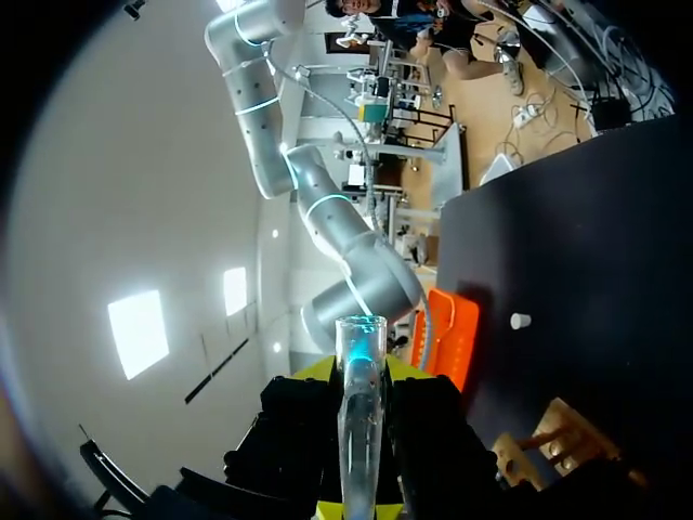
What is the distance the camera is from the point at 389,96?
6.040 feet

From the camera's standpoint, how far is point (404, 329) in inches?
141.43

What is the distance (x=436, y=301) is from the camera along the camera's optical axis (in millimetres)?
520

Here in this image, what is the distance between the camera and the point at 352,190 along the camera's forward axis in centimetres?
496.6

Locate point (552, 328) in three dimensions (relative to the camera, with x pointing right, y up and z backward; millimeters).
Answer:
(246, -73, -208)

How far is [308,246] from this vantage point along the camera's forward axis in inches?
202.52

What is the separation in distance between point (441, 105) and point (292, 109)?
359.5 cm

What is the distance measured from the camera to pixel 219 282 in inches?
98.17

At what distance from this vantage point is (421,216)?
1743 mm

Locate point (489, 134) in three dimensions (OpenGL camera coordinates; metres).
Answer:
(1.018, 1.058, -1.335)

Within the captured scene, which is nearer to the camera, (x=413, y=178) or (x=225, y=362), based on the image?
(x=225, y=362)

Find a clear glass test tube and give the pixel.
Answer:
[357,424]

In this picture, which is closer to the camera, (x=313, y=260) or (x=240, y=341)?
(x=240, y=341)

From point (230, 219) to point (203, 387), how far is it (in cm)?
213.7

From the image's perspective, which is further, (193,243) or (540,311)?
(193,243)

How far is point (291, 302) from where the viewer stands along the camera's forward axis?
17.135 feet

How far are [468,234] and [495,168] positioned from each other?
881 mm

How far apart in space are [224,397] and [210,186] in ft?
8.686
